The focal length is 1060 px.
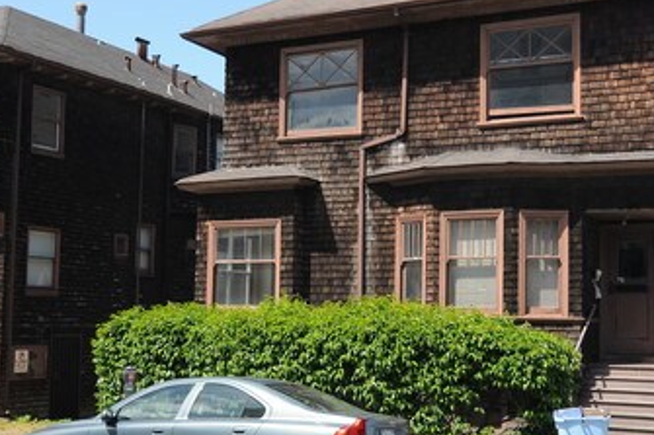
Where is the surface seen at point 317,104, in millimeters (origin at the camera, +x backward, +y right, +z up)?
(-19721, -173, 2090)

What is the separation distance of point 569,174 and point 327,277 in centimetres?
489

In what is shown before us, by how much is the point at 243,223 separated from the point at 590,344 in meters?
6.64

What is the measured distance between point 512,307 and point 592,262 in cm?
159

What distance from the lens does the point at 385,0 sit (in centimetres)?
1871

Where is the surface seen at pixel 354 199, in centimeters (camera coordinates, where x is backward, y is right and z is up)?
(-1890, 49, 31)

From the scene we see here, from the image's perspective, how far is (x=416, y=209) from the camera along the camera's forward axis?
1770cm

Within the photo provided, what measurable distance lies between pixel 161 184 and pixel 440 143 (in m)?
11.9

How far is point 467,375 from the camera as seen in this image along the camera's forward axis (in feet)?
47.4

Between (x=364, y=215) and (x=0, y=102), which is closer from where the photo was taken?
(x=364, y=215)

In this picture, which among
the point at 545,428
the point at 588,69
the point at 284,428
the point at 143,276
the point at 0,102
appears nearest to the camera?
the point at 284,428

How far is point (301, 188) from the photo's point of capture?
19.1m

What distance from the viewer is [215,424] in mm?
10866

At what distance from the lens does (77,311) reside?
2521cm

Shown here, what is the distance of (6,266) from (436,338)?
12065 mm

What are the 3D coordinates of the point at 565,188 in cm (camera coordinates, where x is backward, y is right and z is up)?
(-1653, 374, 46)

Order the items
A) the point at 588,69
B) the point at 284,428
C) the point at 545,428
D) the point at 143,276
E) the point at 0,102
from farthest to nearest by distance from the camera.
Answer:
the point at 143,276, the point at 0,102, the point at 588,69, the point at 545,428, the point at 284,428

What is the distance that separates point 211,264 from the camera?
1986 centimetres

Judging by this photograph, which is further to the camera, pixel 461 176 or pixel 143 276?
pixel 143 276

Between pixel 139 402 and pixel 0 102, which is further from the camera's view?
pixel 0 102

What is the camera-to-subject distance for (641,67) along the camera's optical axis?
1653 cm

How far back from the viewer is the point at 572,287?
16.3m

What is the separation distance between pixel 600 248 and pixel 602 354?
5.95 feet
